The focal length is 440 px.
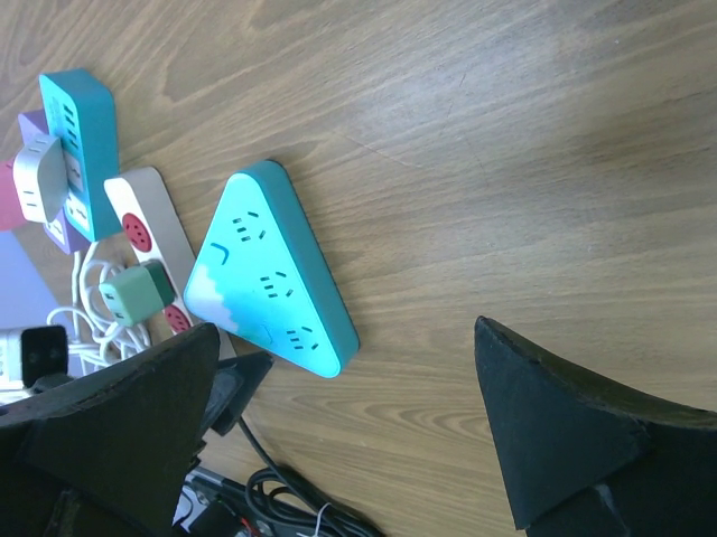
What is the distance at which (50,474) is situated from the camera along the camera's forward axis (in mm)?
70

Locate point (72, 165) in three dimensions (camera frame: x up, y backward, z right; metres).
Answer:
(0.093, -0.381, -0.251)

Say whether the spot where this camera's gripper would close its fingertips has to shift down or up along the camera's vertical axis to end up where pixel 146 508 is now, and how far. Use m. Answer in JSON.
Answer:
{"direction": "down", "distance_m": 0.035}

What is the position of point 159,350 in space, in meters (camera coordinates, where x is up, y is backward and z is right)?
(-0.020, -0.114, -0.052)

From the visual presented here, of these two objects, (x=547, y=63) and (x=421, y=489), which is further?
(x=421, y=489)

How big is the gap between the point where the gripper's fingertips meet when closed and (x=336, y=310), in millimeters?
153

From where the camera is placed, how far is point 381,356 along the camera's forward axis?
0.316 meters

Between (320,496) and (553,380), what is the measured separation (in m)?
0.464

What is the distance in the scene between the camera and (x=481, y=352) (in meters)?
0.138

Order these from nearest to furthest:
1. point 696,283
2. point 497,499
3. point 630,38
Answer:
point 630,38 < point 696,283 < point 497,499

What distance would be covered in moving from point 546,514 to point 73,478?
90mm

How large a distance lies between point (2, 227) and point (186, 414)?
422mm

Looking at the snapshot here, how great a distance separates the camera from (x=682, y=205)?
0.171 m

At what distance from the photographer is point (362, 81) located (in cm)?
22.4

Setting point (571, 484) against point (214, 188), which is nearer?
point (571, 484)

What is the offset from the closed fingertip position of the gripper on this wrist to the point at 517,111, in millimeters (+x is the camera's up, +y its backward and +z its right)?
(88, -40, 72)

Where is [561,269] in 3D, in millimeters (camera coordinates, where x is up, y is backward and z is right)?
(1, -210, 96)

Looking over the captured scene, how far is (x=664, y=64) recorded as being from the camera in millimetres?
154

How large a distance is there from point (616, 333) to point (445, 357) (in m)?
0.102

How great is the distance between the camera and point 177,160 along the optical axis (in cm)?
34.7

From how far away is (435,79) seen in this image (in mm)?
203

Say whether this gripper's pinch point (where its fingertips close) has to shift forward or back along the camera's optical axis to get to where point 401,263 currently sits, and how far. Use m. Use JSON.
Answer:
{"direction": "forward", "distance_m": 0.117}

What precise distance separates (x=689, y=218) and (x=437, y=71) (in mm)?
121

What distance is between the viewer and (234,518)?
65.3 cm

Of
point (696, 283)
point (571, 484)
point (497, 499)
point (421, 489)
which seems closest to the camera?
point (571, 484)

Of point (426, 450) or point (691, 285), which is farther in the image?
point (426, 450)

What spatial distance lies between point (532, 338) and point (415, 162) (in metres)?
0.113
